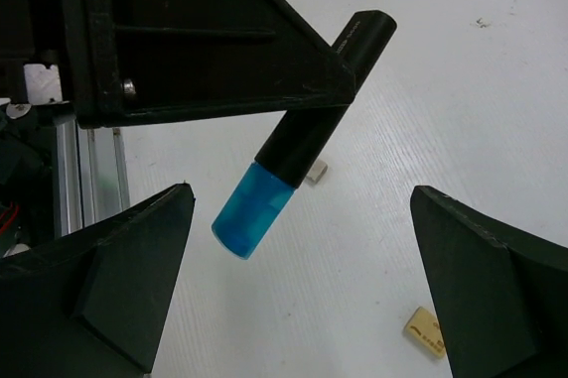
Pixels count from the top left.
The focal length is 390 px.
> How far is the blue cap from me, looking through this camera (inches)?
5.6 inches
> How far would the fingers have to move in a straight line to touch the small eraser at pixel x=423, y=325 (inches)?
8.4 inches
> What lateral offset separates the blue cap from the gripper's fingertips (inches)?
0.6 inches to the left
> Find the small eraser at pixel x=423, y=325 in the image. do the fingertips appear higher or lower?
higher
